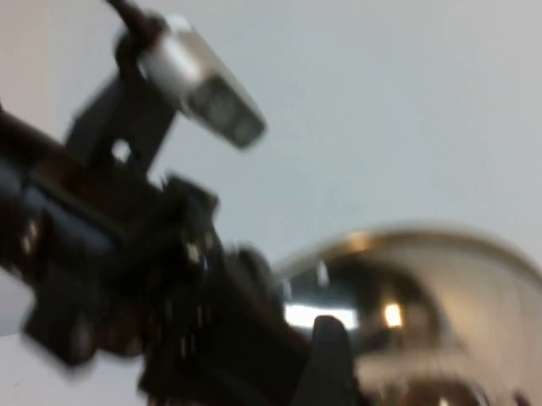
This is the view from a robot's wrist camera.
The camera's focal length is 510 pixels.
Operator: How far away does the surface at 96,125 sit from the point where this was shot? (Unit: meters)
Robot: It's roughly 0.199 m from the lens.
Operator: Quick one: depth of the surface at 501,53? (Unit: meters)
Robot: Roughly 0.436 m from the viewpoint.
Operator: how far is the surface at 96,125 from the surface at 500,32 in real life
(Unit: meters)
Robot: It's about 0.372 m.
